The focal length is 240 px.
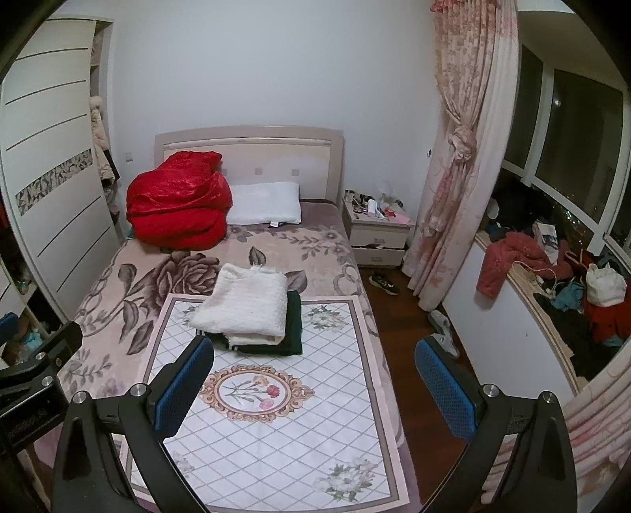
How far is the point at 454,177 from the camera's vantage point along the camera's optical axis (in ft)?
4.245

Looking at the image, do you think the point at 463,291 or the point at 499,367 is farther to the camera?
the point at 463,291

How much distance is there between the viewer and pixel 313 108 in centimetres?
139.8

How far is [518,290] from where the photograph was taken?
1.054 m

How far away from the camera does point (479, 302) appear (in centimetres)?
141.9

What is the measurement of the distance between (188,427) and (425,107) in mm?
2286

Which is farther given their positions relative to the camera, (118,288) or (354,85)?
(354,85)

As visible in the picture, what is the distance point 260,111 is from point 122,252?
1.298 meters

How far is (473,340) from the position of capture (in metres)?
1.455

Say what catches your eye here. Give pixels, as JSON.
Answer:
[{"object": "mat", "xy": [268, 426]}, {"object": "window ledge", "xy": [530, 289]}, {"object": "cluttered nightstand", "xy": [379, 229]}]

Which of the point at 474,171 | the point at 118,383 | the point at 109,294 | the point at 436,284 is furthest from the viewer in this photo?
the point at 436,284

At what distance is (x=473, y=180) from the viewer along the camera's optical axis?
48.19 inches

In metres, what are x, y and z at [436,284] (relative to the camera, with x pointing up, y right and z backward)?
(-0.112, 0.984, -1.732)

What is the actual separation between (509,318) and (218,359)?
1616mm

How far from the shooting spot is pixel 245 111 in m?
1.372

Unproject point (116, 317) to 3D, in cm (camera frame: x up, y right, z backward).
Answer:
(-20.4, -86.0, -78.6)

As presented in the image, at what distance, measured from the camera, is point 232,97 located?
4.252 ft

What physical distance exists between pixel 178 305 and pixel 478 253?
1844 millimetres
